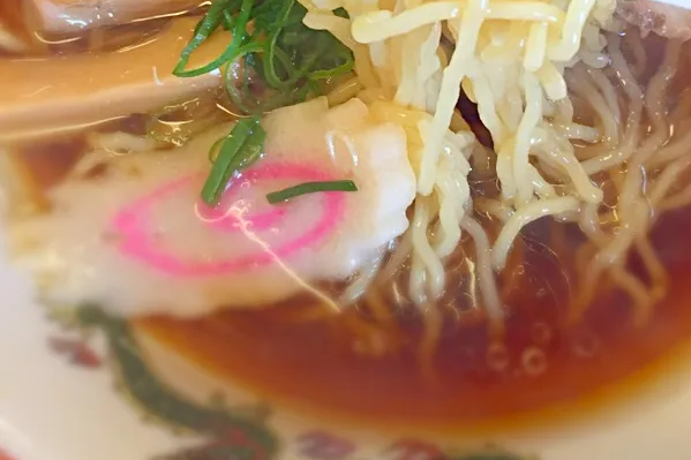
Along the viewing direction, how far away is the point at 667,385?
~201 mm
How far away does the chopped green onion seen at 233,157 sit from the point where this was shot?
~211 mm
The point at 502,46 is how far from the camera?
~193 mm
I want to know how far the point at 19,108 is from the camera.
~214 mm
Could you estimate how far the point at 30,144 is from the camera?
~217 mm
